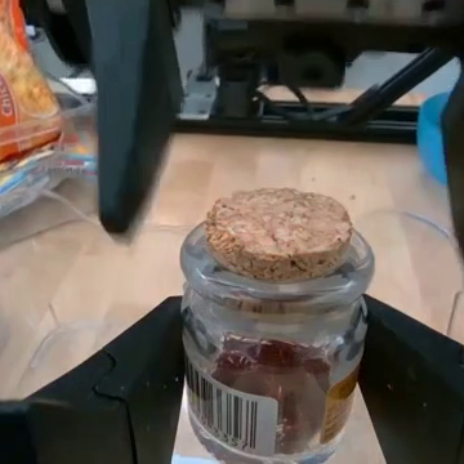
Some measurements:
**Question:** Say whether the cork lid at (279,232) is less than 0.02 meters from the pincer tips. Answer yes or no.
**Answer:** No

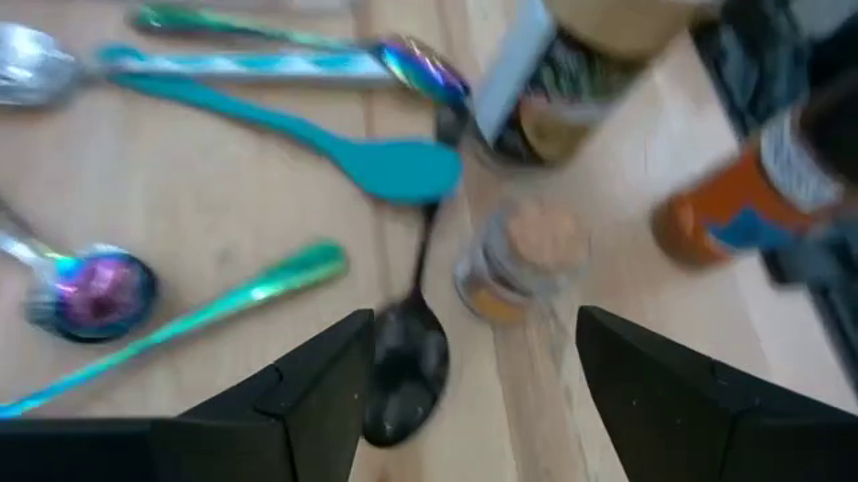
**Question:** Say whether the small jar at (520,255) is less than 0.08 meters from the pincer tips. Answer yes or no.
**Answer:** Yes

